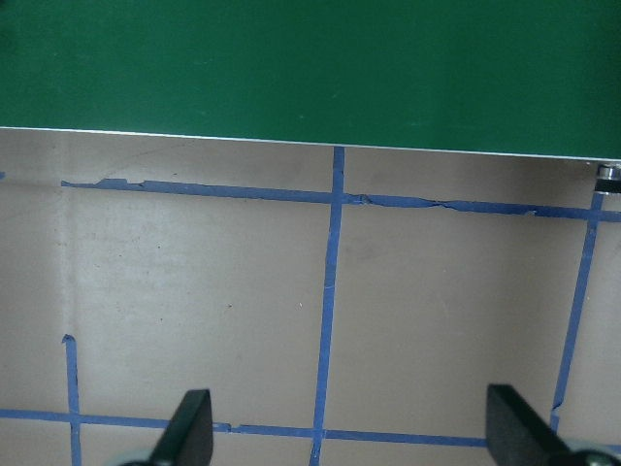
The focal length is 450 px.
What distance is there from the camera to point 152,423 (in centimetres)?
46.2

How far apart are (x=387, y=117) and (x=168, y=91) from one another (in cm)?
16.0

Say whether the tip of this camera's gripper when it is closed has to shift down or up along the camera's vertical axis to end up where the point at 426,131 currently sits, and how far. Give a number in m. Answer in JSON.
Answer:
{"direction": "up", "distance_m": 0.131}

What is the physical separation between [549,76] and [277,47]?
0.196 meters

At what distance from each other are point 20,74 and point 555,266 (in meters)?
0.476

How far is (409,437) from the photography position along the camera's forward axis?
0.464 meters

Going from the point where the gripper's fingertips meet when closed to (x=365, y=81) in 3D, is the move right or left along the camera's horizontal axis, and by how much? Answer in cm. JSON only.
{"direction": "right", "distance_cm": 2.6}

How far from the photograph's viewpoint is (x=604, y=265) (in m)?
0.428

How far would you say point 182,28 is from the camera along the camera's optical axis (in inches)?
12.60

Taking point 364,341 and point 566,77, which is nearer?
point 566,77

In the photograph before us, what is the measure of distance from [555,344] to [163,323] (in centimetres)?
38.5

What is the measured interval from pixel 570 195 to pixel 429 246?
13.6 cm

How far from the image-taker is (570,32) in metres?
0.320

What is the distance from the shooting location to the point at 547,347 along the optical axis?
0.444m

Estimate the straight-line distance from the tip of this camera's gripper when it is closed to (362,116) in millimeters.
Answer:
221

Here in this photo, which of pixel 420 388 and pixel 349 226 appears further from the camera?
pixel 420 388

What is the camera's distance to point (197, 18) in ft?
1.046

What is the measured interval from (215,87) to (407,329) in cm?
28.1

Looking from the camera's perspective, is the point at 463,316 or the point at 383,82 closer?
the point at 383,82

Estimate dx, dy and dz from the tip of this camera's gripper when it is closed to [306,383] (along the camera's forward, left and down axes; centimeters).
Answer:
(29.2, 1.8, 9.4)

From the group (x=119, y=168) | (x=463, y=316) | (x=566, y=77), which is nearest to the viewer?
(x=566, y=77)

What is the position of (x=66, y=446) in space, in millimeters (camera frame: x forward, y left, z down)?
(467, 256, 222)

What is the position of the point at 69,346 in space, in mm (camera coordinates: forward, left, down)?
(444, 240, 112)

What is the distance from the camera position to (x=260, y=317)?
1.439ft

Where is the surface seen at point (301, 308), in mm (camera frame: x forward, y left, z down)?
(437, 11, 73)

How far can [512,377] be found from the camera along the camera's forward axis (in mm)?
451

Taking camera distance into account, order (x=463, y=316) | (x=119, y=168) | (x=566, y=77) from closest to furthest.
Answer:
1. (x=566, y=77)
2. (x=119, y=168)
3. (x=463, y=316)
